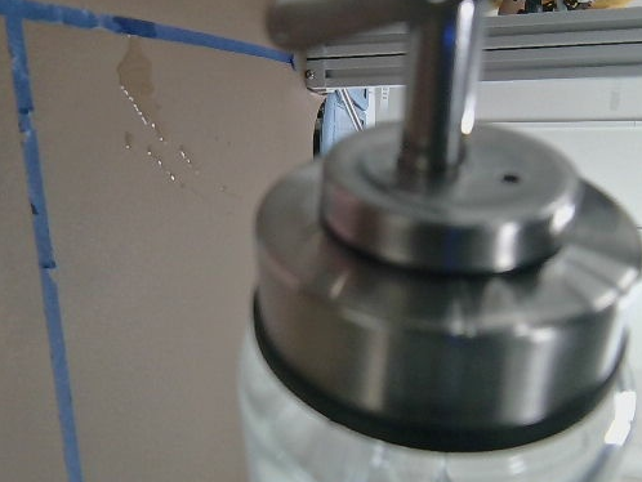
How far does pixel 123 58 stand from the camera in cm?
36.6

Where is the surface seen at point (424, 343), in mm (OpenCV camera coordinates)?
(39, 38, 221)

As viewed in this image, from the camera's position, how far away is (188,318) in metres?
0.447

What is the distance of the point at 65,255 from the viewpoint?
327 mm

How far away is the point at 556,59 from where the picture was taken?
55.1 cm

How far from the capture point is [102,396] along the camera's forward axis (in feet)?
1.182

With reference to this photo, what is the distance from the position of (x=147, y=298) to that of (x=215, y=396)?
13.1 cm

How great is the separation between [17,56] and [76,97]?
4.1 centimetres

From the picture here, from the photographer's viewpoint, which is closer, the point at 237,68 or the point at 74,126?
the point at 74,126

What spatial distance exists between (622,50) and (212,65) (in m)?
0.367

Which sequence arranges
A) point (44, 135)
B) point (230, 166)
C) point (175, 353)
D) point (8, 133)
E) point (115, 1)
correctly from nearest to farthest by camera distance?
point (8, 133), point (44, 135), point (115, 1), point (175, 353), point (230, 166)

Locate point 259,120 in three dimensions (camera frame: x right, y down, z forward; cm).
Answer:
(-5.6, -11.0, 54.8)

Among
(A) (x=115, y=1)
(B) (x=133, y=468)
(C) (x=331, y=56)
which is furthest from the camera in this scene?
(C) (x=331, y=56)

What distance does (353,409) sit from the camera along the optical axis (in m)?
0.233

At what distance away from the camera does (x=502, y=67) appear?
0.568 meters

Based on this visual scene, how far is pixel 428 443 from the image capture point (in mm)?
227

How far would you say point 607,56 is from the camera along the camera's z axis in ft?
1.763

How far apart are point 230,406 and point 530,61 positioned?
16.53 inches

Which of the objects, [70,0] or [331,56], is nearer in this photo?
[70,0]

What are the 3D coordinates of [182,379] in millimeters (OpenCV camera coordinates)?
(-101, 102, 443)

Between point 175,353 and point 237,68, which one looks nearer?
point 175,353

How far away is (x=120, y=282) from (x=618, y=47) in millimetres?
472

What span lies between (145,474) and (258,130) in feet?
0.984
